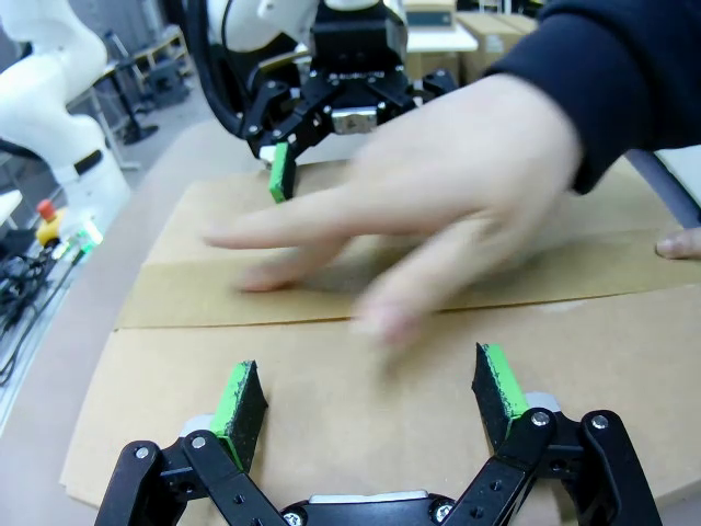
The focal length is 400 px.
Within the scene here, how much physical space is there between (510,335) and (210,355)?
129mm

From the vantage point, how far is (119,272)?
0.398 metres

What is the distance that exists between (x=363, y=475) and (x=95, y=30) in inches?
172.11

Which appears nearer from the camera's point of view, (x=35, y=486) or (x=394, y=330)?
(x=394, y=330)

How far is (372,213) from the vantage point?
15.0cm

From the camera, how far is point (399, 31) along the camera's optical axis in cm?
25.3

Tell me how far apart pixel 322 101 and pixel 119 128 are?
11.860 feet

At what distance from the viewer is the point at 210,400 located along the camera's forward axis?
0.150 meters

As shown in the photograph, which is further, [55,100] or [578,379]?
[55,100]

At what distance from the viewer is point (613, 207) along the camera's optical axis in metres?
0.207

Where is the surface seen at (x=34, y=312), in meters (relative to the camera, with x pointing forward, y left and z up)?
(0.557, 0.568, -0.076)

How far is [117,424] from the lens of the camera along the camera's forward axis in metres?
0.143

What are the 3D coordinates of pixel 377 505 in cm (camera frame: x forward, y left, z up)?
(7.8, -0.6, -5.2)

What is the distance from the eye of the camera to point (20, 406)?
28.3 cm

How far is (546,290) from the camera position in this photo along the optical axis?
0.170 m

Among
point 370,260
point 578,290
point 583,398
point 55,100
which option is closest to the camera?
point 583,398

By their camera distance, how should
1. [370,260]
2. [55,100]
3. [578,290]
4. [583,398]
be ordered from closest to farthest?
[583,398] < [578,290] < [370,260] < [55,100]

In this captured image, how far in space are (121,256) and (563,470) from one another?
1.544 ft

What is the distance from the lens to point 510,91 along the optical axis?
0.145m

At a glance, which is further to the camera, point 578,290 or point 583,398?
point 578,290

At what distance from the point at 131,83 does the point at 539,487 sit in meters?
4.182

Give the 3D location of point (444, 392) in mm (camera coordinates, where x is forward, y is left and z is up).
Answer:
(142, -35, -46)

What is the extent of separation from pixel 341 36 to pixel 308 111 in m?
0.056
